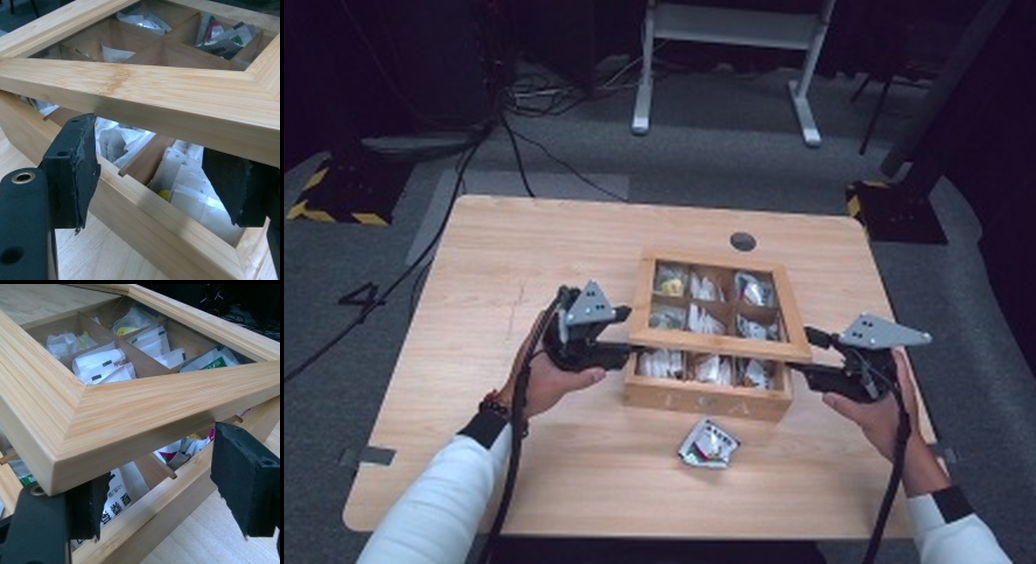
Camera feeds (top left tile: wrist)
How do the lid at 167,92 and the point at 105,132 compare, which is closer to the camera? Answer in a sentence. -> Of the lid at 167,92 and the point at 105,132, the shallower in depth is the lid at 167,92.
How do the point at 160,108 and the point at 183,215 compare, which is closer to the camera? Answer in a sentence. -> Of the point at 160,108 and the point at 183,215, the shallower in depth is the point at 160,108.
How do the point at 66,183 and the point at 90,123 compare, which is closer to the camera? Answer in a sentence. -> Of the point at 66,183 and the point at 90,123, the shallower in depth is the point at 66,183.
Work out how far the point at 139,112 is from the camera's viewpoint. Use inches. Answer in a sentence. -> The z-distance from the camera to the point at 139,112 is 3.7 inches.
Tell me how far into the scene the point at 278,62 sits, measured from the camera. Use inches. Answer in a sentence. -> The distance from the camera to the point at 278,62 is 3.7 inches.
